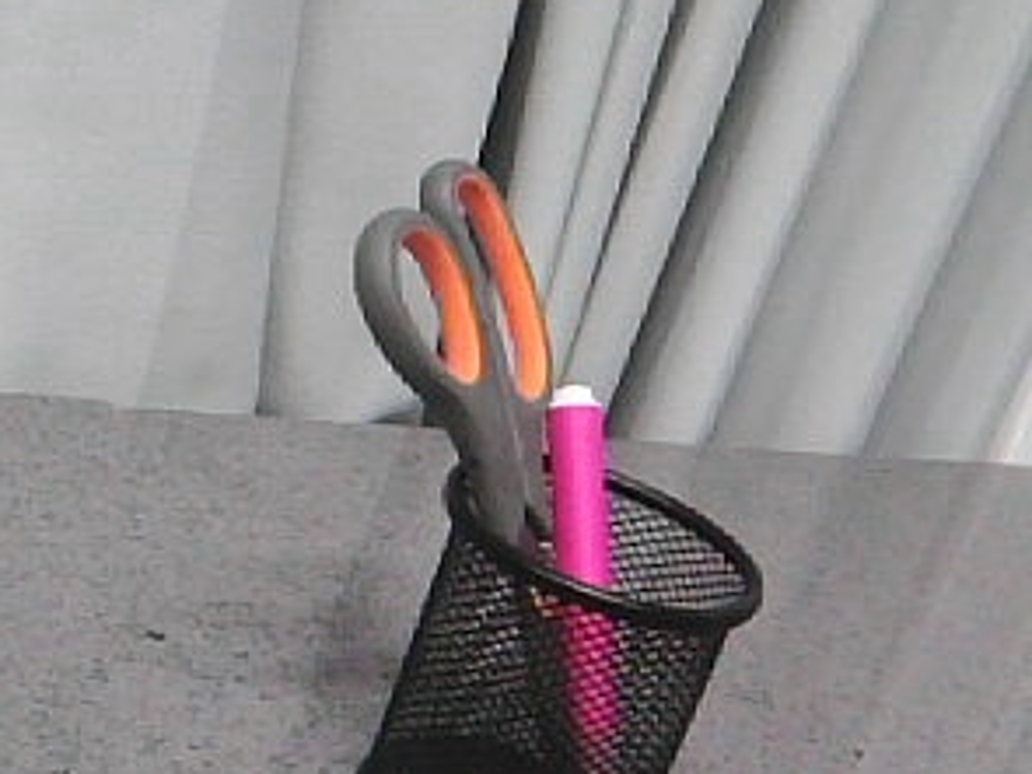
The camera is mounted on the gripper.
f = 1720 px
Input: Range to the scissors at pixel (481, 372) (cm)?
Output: Looks like 42.9 cm.
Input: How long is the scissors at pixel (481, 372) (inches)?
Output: Probably 3.4 in.
